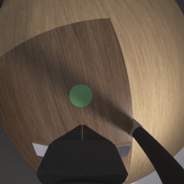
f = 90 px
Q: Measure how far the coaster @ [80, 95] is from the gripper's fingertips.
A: ~25 cm
